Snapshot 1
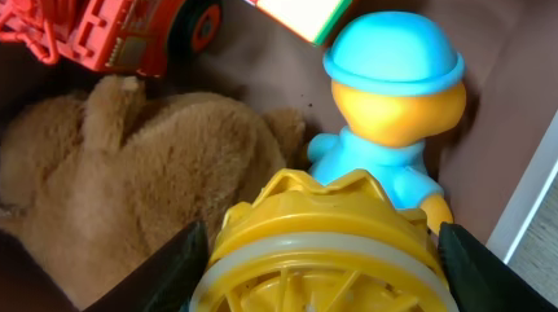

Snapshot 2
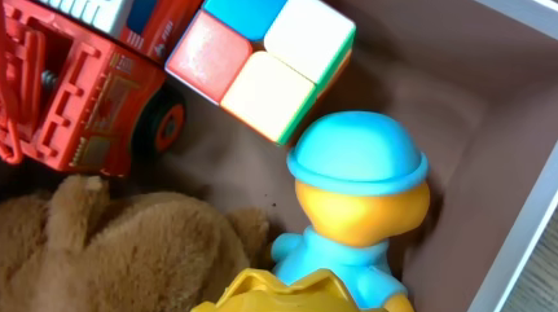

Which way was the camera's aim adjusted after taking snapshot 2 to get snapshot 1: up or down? Down
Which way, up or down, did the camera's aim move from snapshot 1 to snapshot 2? Up
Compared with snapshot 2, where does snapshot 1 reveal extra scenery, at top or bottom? Bottom
